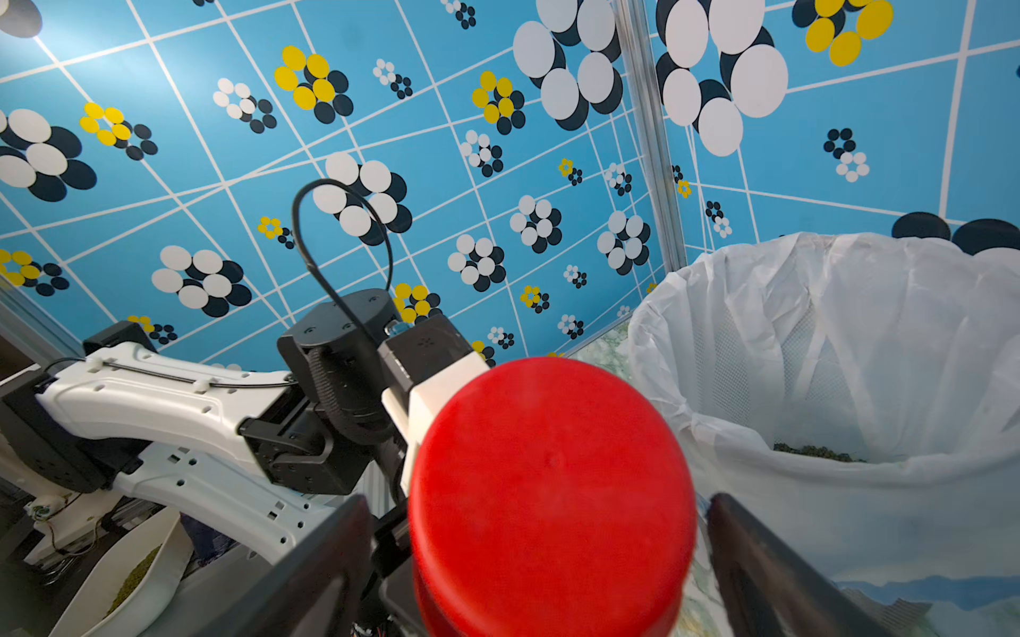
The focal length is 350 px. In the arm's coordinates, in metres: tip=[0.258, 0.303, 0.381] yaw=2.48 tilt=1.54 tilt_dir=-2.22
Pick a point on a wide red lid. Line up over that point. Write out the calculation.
Wide red lid: at (551, 497)
Spot straight below the gripper: (532, 514)
Error right in the image: about 0.011 m
Error up in the image: about -0.013 m, ignoring height (the point only appears above the landing spot because of the viewpoint)
Image right, in the arm's axes = (cos(yaw), sin(yaw)) = (cos(2.48), sin(2.48)) = (-0.789, 0.614)
Image up, in the arm's axes = (-sin(yaw), cos(yaw)) = (-0.614, -0.789)
Move = error right * image right + error up * image up = 0.011 * (-0.789, 0.614) + (-0.013) * (-0.614, -0.789) = (-0.001, 0.017) m
Goal = tip + move = (0.258, 0.303) + (-0.001, 0.017) = (0.257, 0.320) m
Distance to move = sqrt((-0.001)^2 + 0.017^2) = 0.017 m
Lined up to begin with (within 0.02 m)? 0.017 < 0.02, so yes
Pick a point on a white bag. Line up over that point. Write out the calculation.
White bag: at (827, 359)
Spot straight below the gripper: (532, 514)
Error right in the image: about 0.236 m
Error up in the image: about 0.227 m
Image right, in the arm's axes = (cos(yaw), sin(yaw)) = (cos(2.48), sin(2.48)) = (-0.789, 0.614)
Image up, in the arm's axes = (-sin(yaw), cos(yaw)) = (-0.614, -0.789)
Move = error right * image right + error up * image up = 0.236 * (-0.789, 0.614) + 0.227 * (-0.614, -0.789) = (-0.326, -0.034) m
Goal = tip + move = (0.258, 0.303) + (-0.326, -0.034) = (-0.068, 0.269) m
Distance to move = sqrt((-0.326)^2 + (-0.034)^2) = 0.328 m
Lined up to begin with (within 0.02 m)? 0.328 >= 0.02, so no
